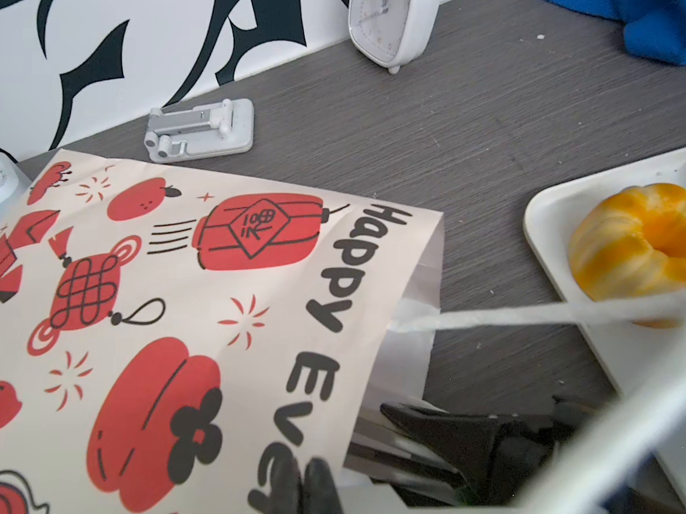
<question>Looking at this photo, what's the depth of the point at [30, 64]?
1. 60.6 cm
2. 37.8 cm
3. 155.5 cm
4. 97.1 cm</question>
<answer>2</answer>
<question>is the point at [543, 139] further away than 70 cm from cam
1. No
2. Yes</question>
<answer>1</answer>
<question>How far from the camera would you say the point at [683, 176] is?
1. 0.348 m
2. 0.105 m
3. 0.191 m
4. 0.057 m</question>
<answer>1</answer>
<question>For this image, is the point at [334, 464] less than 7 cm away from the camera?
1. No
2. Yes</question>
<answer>1</answer>
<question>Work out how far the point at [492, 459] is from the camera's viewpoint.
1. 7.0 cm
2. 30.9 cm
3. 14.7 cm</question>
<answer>3</answer>
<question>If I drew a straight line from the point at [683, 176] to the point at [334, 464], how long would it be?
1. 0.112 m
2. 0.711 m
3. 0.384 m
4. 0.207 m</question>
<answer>3</answer>
